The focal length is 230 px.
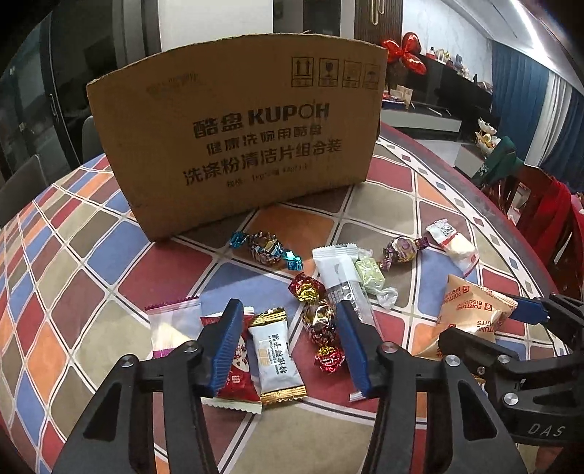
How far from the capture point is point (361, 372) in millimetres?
70

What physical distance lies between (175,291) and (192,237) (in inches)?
2.17

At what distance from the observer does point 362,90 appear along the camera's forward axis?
0.476 ft

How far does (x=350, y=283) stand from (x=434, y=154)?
0.317m

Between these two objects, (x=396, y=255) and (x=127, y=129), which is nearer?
(x=127, y=129)

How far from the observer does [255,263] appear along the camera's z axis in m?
0.168

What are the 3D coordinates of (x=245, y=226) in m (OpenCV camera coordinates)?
(-0.038, -0.019, 0.193)

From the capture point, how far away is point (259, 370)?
11.1 centimetres

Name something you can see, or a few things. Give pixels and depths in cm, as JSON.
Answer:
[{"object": "white candy packet", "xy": [276, 358], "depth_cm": 11.4}]

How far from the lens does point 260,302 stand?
0.147m

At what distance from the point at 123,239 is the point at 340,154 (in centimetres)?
23.1

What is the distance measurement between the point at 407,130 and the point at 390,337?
267.9 centimetres

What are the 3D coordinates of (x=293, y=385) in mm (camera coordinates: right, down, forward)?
(2, 75, 107)

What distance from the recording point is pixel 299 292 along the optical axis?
14.0cm

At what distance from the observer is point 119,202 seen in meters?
0.228

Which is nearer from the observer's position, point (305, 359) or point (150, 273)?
point (305, 359)

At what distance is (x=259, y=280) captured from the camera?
6.23 inches

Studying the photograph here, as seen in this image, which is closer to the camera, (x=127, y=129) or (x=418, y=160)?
(x=127, y=129)
